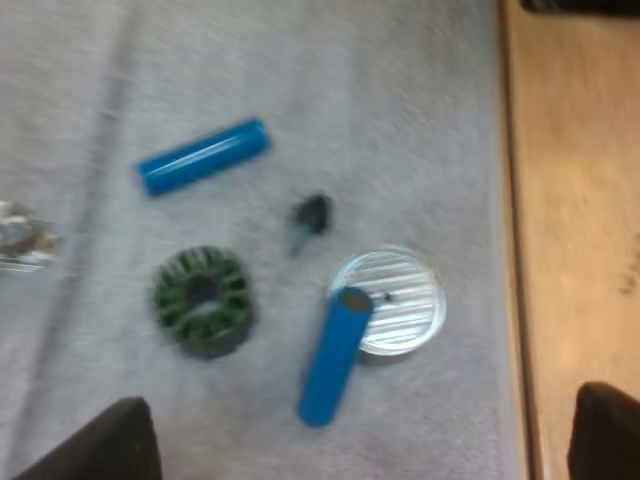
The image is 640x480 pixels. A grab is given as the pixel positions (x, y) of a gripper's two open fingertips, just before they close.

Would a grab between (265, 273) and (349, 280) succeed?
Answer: No

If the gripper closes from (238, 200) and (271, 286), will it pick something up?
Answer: No

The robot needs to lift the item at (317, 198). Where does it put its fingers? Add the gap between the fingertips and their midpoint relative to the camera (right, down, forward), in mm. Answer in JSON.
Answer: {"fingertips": [[271, 218], [352, 225]], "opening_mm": 40, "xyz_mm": [-10, -14, 300]}

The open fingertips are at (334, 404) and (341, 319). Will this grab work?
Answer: No

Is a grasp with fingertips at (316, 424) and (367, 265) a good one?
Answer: Yes

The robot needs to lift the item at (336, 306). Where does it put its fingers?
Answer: [[281, 327], [392, 372]]

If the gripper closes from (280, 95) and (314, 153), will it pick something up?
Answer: No

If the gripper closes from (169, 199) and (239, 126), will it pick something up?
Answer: No

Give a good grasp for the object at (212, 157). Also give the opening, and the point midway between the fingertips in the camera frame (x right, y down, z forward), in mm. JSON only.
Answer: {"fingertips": [[189, 131], [221, 193]], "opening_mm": 39, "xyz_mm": [-64, -45, 307]}

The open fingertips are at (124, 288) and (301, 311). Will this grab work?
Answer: Yes

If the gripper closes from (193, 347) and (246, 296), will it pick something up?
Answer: No

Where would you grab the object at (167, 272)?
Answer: [[143, 342], [273, 283]]

